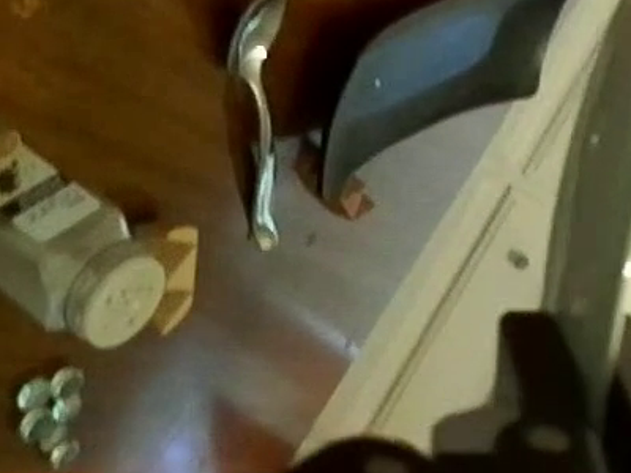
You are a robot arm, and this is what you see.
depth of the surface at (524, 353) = 153 millimetres
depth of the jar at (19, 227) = 424 millimetres
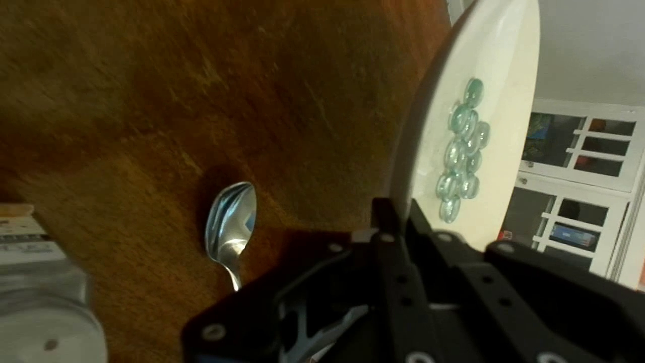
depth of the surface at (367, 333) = 87 millimetres
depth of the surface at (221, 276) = 259 millimetres
